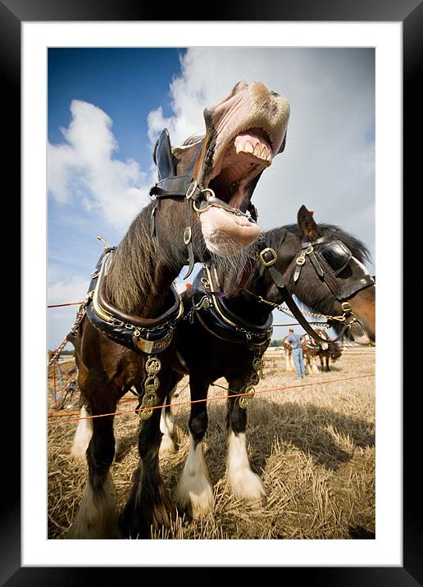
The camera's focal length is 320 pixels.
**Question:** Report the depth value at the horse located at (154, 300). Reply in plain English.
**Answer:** The camera is 1.31 m from the horse located at (154, 300).

